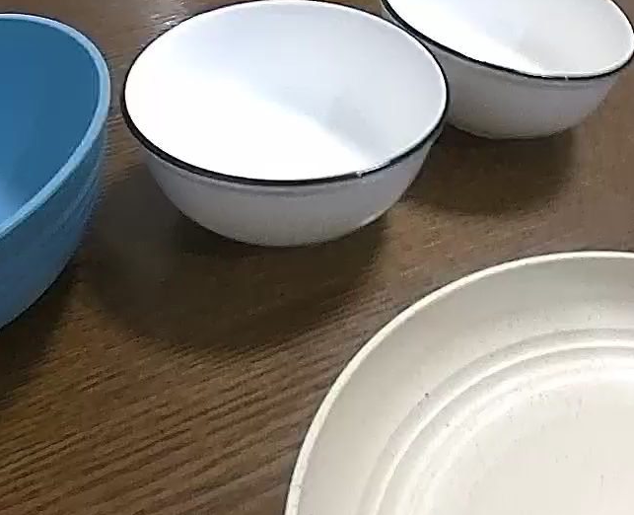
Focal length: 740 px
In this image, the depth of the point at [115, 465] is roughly 23 centimetres.
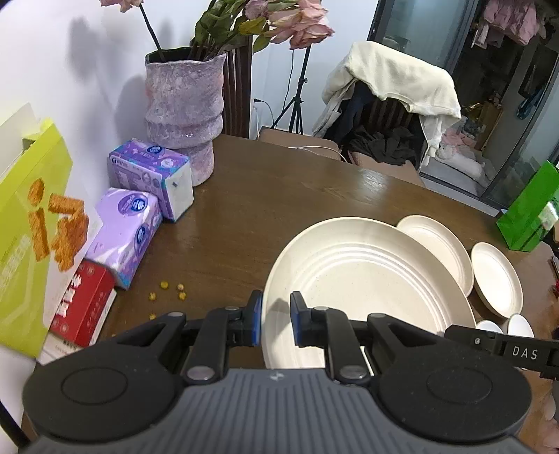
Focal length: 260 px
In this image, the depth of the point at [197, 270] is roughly 38 centimetres.
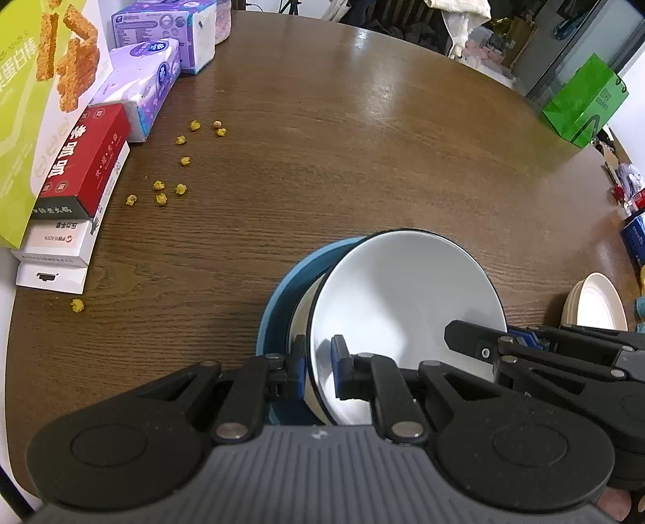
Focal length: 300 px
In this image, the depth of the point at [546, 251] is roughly 35 centimetres.
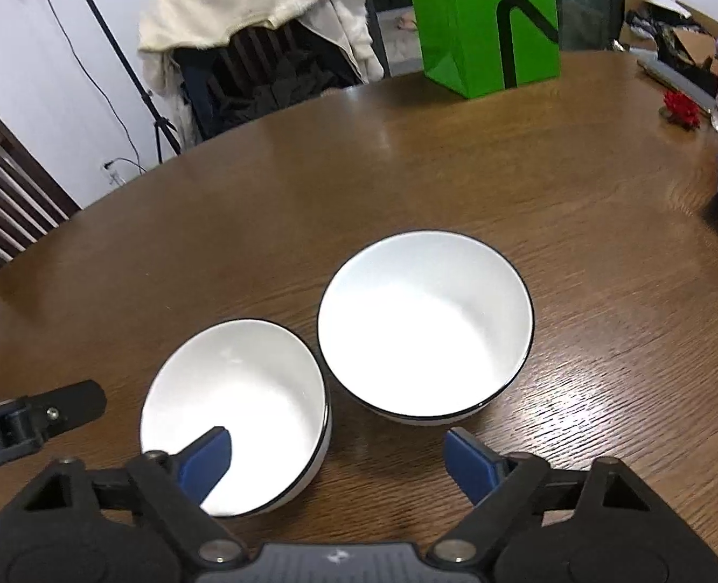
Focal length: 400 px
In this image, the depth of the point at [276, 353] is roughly 21 centimetres.
